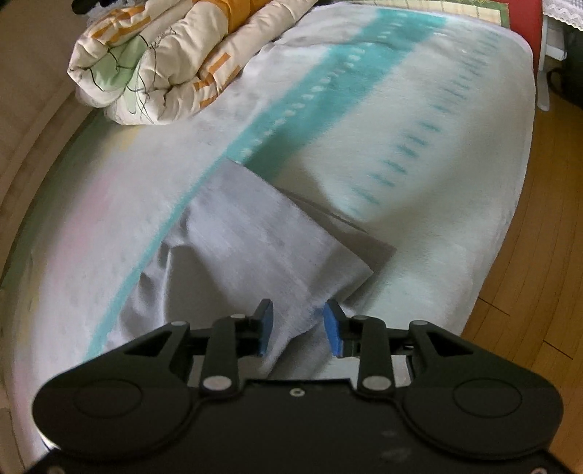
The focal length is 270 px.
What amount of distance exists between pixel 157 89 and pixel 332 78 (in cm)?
32.3

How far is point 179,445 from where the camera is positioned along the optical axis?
0.124ft

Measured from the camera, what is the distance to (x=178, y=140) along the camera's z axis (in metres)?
0.460

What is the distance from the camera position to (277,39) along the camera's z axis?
48.4 cm

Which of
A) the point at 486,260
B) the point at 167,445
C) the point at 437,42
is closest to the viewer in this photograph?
the point at 167,445

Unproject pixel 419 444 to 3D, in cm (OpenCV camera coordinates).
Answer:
(2.3, 3.7, 3.8)

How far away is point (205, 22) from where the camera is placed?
0.370 metres

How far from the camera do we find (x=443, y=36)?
0.319 m

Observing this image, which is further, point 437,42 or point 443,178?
point 437,42

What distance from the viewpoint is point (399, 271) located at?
0.686ft

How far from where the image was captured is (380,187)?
247 millimetres

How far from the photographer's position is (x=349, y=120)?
0.300 meters

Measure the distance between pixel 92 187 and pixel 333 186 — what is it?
69.3 cm

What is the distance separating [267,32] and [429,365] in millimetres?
661

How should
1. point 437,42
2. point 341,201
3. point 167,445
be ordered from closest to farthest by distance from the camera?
point 167,445 < point 341,201 < point 437,42

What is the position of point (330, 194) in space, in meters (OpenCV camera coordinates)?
(0.033, -0.053, 0.262)

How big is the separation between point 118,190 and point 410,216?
0.558 metres

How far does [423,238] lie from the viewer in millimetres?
212

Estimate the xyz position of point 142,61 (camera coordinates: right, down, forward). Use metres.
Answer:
(-0.284, -0.344, 0.355)

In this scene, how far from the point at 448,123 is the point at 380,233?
0.161 metres

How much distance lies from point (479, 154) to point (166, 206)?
41.6cm

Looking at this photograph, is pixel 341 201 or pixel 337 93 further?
pixel 337 93
